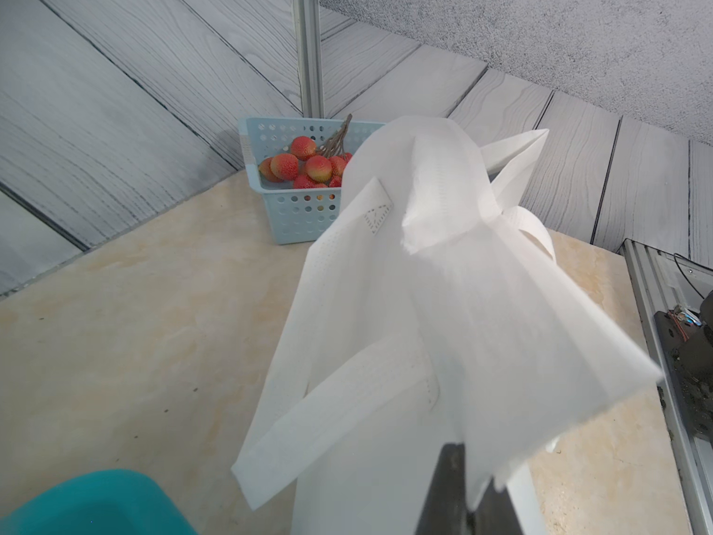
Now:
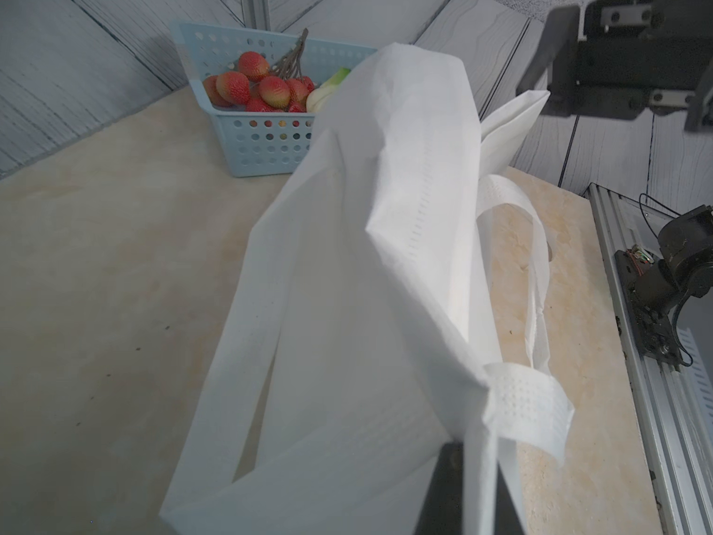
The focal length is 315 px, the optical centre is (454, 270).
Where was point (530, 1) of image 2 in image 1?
[552, 76]
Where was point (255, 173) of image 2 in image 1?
[294, 240]
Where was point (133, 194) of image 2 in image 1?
[190, 262]
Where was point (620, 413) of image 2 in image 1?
[666, 509]
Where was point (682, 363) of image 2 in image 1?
out of view
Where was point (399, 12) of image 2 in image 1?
[431, 94]
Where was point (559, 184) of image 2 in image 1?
[591, 241]
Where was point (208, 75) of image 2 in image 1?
[265, 157]
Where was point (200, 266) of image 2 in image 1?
[234, 328]
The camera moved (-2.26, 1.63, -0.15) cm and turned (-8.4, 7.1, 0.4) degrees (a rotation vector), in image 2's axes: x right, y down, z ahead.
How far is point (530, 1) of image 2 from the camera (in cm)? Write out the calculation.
Same point in image 1: (552, 76)
Lens distortion: small, but non-square pixels can throw off triangulation
Estimated depth: about 53.3 cm
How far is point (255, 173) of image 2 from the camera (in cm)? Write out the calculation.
Same point in image 1: (294, 240)
Lens distortion: small
Corrected for the turn = (294, 240) rotated by (8.4, -7.1, -0.4) degrees = (236, 190)
Parallax in x = 236 - 255 = -19 px
Pixels from centre = 236 - 454 = -218 px
Depth = (focal length * move right - pixels from centre * move ahead) / parallax = (315 * (-2.26) - (-218) * (-0.15)) / (-19) = (-711.9 - 32.7) / (-19) = -744.6 / (-19) = 39.2 cm
